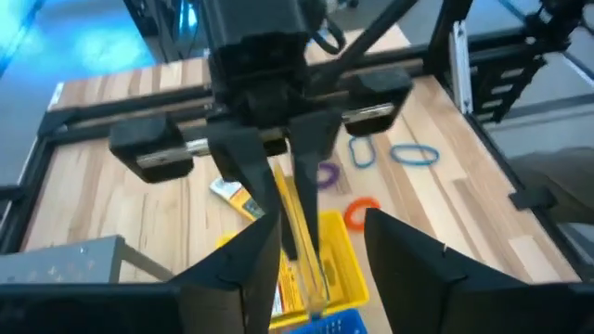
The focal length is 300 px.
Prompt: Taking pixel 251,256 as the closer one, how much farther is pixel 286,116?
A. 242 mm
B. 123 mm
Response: B

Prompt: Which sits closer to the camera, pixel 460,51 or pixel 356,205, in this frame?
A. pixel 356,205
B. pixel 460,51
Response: A

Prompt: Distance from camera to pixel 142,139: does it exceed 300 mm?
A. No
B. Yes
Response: A

